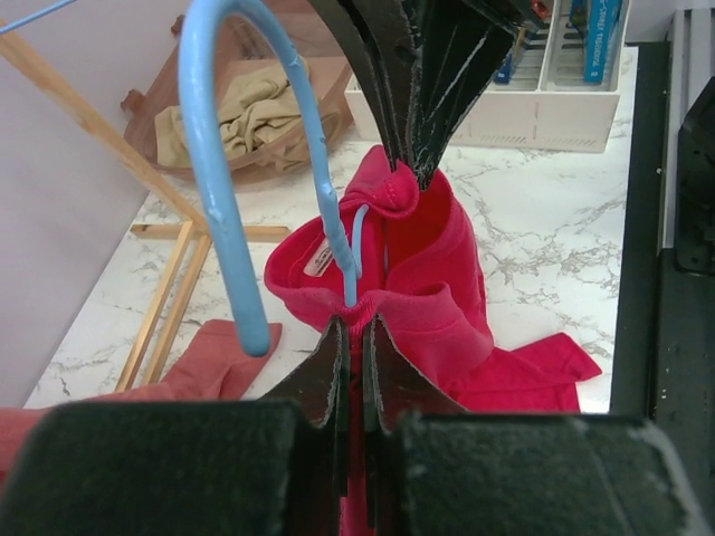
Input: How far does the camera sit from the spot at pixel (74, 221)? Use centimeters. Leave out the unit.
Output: 63.0
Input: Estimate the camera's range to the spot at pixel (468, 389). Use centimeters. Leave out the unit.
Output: 44.0
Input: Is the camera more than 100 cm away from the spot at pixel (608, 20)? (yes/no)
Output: no
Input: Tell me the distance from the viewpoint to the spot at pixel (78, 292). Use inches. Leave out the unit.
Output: 25.7
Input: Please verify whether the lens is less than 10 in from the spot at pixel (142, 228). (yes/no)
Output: no
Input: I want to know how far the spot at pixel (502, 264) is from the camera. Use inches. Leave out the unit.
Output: 19.8
